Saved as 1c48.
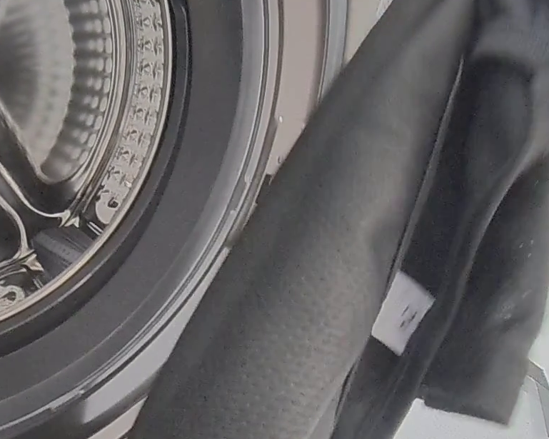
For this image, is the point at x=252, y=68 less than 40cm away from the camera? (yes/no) yes
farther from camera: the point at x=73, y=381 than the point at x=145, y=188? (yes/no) no
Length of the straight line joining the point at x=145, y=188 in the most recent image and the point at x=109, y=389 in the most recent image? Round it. about 14cm
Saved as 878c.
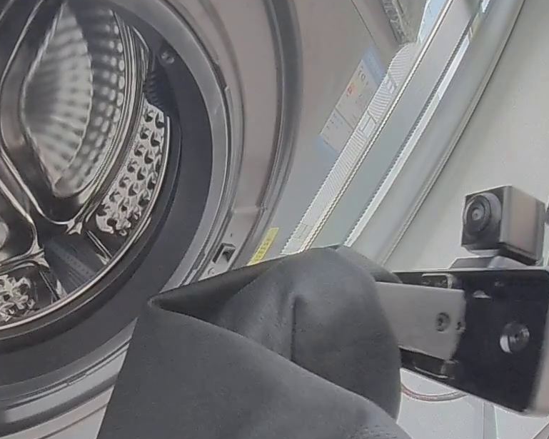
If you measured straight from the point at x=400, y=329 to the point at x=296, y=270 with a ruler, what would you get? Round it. about 5cm
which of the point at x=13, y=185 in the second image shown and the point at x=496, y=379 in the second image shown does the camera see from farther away the point at x=13, y=185 in the second image shown
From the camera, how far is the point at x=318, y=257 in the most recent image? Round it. about 13cm
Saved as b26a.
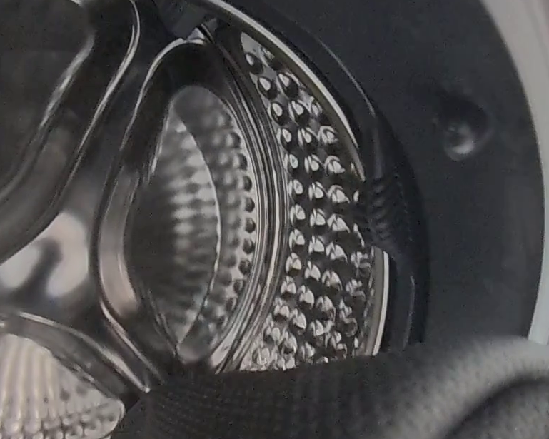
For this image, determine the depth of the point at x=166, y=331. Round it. about 38cm
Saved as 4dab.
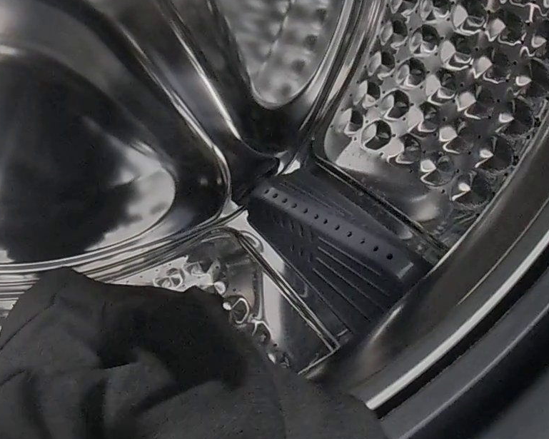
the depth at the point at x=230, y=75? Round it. about 28cm
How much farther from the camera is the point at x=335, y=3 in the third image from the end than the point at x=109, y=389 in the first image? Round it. 8cm
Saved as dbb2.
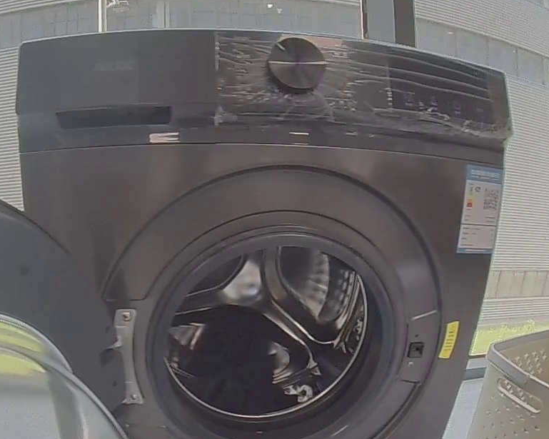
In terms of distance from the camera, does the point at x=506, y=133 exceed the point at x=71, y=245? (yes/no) yes
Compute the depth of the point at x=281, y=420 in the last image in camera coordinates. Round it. about 53cm
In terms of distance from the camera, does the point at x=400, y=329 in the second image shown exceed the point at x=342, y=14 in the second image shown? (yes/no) no
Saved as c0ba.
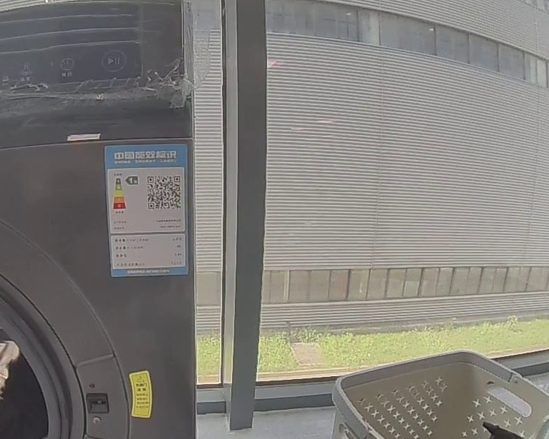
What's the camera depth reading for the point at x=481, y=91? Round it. about 115cm
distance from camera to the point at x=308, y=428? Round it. about 98cm
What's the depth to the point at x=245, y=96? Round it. about 82cm
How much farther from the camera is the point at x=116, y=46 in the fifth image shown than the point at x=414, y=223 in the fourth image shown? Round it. 8cm
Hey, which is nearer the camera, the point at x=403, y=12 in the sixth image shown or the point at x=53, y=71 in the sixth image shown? the point at x=53, y=71 in the sixth image shown
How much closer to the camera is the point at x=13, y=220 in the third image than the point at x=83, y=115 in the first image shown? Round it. 19cm
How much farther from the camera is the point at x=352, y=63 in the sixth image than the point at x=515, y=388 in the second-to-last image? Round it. 34cm
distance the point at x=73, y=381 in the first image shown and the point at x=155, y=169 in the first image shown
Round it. about 15cm
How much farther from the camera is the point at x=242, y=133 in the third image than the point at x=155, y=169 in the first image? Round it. 16cm
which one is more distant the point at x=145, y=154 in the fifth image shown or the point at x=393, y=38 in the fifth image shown the point at x=393, y=38 in the fifth image shown
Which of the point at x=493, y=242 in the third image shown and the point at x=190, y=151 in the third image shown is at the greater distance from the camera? the point at x=190, y=151 in the third image shown
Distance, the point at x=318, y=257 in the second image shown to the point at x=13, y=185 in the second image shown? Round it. about 48cm
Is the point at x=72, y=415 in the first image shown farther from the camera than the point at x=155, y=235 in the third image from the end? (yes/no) no
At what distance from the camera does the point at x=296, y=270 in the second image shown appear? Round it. about 13cm
